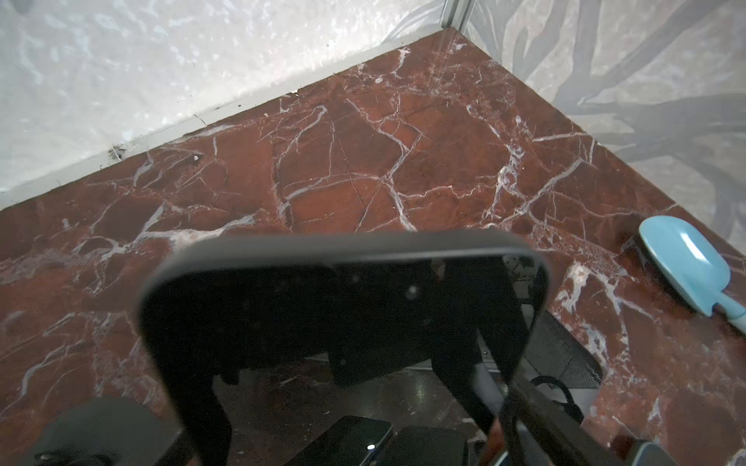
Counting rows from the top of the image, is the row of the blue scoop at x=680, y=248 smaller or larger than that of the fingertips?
smaller
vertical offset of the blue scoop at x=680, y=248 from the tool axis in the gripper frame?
3.6 cm down
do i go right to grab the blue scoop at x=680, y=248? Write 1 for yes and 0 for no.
1
